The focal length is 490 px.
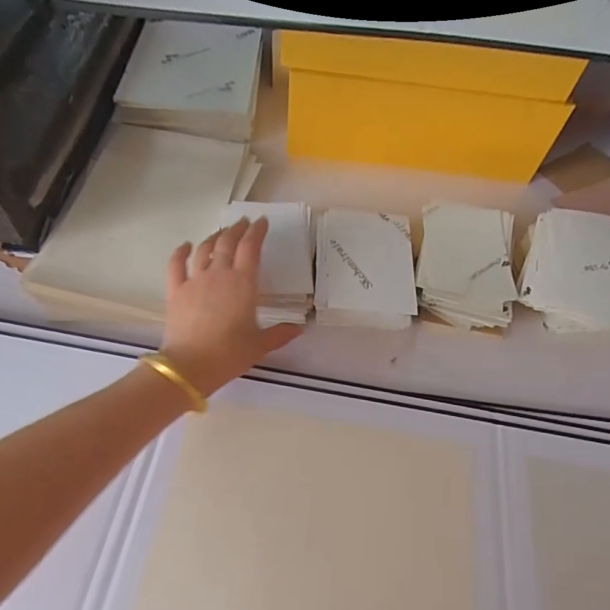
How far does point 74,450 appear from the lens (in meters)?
0.27

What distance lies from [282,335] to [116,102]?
38.0cm

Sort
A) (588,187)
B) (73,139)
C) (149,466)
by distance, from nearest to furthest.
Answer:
(149,466), (73,139), (588,187)

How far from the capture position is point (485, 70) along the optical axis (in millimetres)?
519

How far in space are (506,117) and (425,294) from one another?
24.6 centimetres

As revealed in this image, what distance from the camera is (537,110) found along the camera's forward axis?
0.53m

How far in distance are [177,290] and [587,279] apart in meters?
0.37

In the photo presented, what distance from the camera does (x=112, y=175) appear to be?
544 mm

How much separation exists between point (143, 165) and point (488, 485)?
0.49 m

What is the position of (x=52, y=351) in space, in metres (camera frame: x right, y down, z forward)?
(-0.304, 0.056, 0.584)

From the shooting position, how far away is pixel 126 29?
63.9cm

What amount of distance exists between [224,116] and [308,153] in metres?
0.11

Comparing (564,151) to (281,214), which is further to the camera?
(564,151)

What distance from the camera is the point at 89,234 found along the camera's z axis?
514 mm

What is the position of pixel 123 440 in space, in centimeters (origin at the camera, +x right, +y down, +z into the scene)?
(-11.3, 8.5, 30.3)

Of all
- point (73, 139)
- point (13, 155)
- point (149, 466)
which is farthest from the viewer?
point (73, 139)

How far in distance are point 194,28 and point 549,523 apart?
76.8 centimetres

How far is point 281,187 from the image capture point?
55.9 centimetres

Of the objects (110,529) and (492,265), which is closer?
(110,529)

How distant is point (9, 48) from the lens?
1.800 feet

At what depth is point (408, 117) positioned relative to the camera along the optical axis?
1.834 feet

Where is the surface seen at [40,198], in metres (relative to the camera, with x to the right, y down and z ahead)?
(-0.266, -0.107, 0.488)

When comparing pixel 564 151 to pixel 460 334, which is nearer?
pixel 460 334
